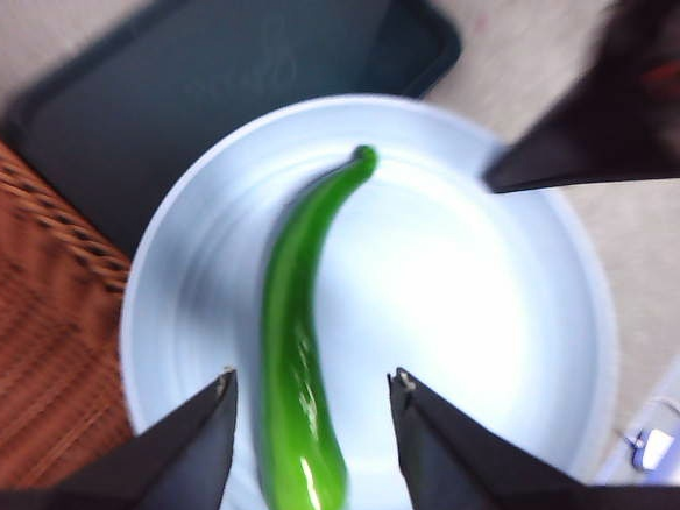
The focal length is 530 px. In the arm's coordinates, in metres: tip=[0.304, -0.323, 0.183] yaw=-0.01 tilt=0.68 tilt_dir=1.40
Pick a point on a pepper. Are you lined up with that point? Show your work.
Pepper: at (302, 373)
Going straight down, the gripper lands at: (290, 410)
Error right in the image ≈ 0.004 m
Error up in the image ≈ 0.014 m
Image right, in the arm's axes = (cos(yaw), sin(yaw)) = (cos(-0.01), sin(-0.01)) = (1.000, -0.010)
Image up, in the arm's axes = (-sin(yaw), cos(yaw)) = (0.010, 1.000)
Move = error right · image right + error up · image up = 0.004 · (1.000, -0.010) + 0.014 · (0.010, 1.000) = (0.004, 0.014) m
Target = tip + move = (0.304, -0.323) + (0.004, 0.014) = (0.308, -0.309) m
Distance to move = √(0.004² + 0.014²) = 0.015 m
Lined up (within 0.02 m)? 0.015 < 0.02, so yes
